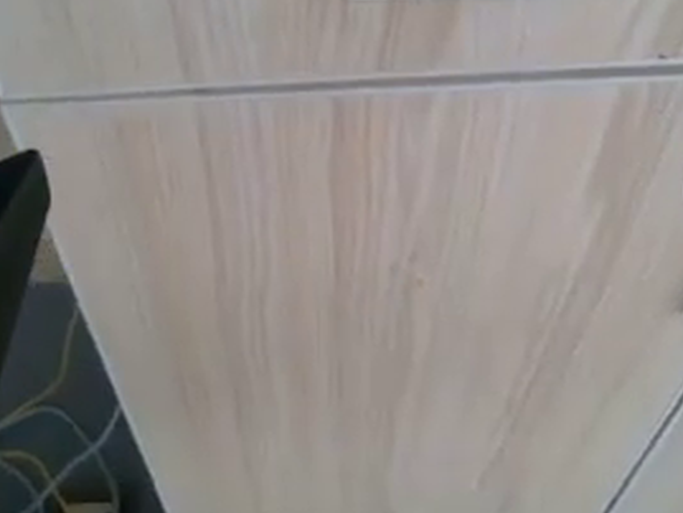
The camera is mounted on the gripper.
Seen from the camera, the spot at pixel [237, 255] lies at a depth of 51.0 centimetres.
The spot at pixel [524, 366] has a depth from the camera of 67.4 centimetres.
In this image, the depth of the spot at pixel [427, 506] is roughly 91.1 centimetres.
Between the spot at pixel [404, 1] and the spot at pixel [470, 311], the one more in the foreground is the spot at pixel [404, 1].
Going straight from the spot at pixel [199, 415] to the spot at pixel [275, 59] covers 38.0 centimetres.
In this image, the depth of the spot at pixel [275, 59] is roughly 38.6 centimetres.
